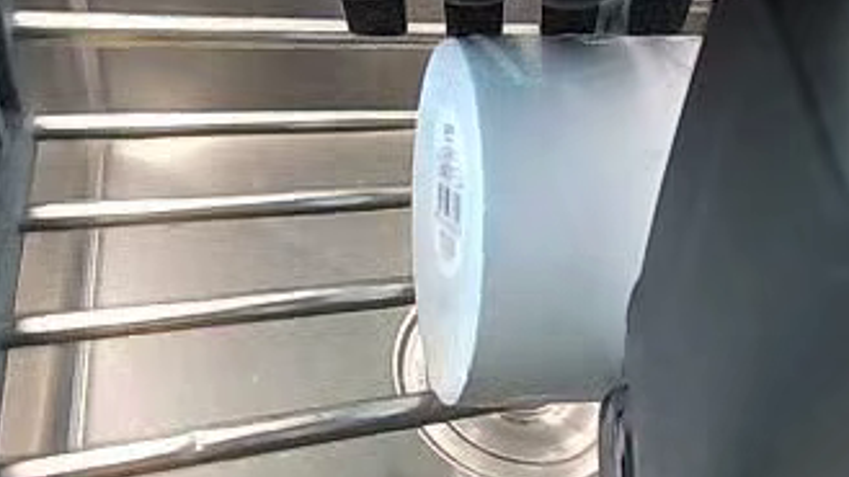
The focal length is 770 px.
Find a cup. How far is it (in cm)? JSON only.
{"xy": [540, 210], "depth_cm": 10.4}
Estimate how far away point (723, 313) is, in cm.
6.2
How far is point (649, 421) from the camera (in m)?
0.077
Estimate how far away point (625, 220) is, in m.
0.105
